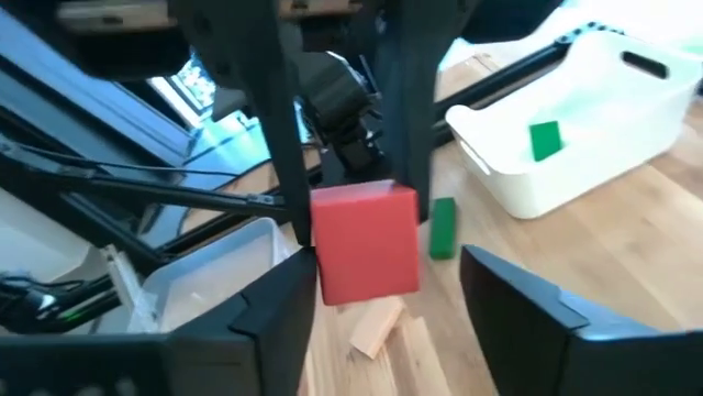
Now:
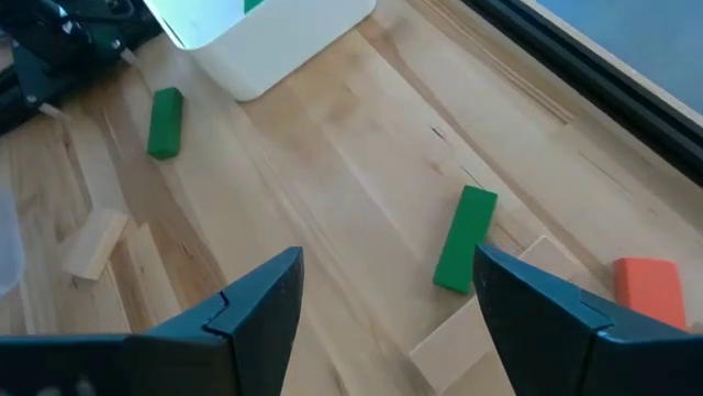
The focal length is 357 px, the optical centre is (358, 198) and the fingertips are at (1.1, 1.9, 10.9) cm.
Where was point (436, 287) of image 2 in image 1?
out of view
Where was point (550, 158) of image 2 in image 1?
out of view
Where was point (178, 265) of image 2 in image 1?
[457, 370]
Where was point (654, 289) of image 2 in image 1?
out of view
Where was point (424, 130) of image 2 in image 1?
out of view
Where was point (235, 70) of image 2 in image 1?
[532, 193]
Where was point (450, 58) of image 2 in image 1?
out of view
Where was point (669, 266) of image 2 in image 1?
out of view
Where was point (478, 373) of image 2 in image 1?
out of view
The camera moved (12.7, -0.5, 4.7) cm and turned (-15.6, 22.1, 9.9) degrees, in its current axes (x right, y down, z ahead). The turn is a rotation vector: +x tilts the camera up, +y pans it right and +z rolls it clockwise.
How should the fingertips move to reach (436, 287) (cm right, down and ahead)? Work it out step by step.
In image 1: out of view, so can't triangulate
Depth ≈ 25.3 cm
Right of the camera = (x − centre x) × depth / focal length = (436 − 358) × 25.3 / 357 = 5.5 cm
Down from the camera = (y − centre y) × depth / focal length = (287 − 198) × 25.3 / 357 = 6.3 cm
Offset = (right, down, depth) − fingertips = (5.5, 6.3, 25.3) − (1.1, 1.9, 10.9) = (4.4, 4.4, 14.4) cm
Is that point where the fingertips would close? no
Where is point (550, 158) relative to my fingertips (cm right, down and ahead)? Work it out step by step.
In image 1: out of view, so can't triangulate
Depth ≈ 26.9 cm
Right of the camera = (x − centre x) × depth / focal length = (550 − 358) × 26.9 / 357 = 14.5 cm
Down from the camera = (y − centre y) × depth / focal length = (158 − 198) × 26.9 / 357 = -3.0 cm
Offset = (right, down, depth) − fingertips = (14.5, -3.0, 26.9) − (1.1, 1.9, 10.9) = (13.4, -4.9, 16.0) cm
Is that point where the fingertips would close? no
